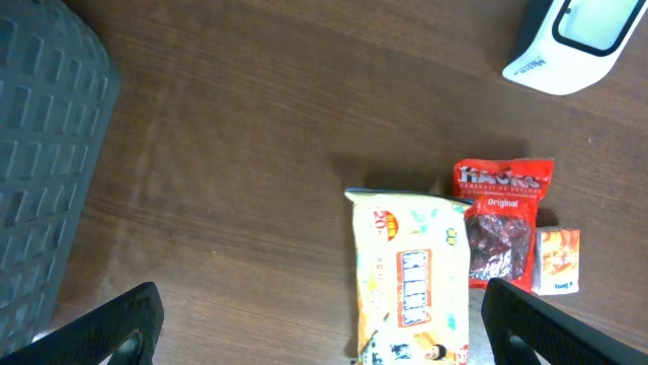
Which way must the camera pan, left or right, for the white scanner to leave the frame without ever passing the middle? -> Left
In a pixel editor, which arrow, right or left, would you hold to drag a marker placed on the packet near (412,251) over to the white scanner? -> Right
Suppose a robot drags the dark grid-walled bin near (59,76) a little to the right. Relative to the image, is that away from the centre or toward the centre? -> Toward the centre
